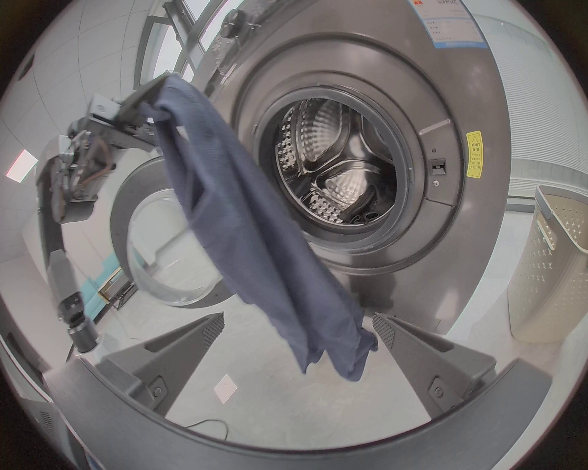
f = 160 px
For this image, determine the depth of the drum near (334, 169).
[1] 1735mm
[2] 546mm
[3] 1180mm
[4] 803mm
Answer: [2] 546mm
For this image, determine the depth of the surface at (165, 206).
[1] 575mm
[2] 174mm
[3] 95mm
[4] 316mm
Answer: [4] 316mm
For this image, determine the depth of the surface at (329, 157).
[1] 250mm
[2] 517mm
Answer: [2] 517mm
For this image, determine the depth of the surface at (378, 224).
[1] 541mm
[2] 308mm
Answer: [2] 308mm
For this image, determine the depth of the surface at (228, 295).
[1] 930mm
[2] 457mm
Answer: [2] 457mm
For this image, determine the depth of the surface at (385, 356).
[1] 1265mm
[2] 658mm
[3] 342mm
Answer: [3] 342mm
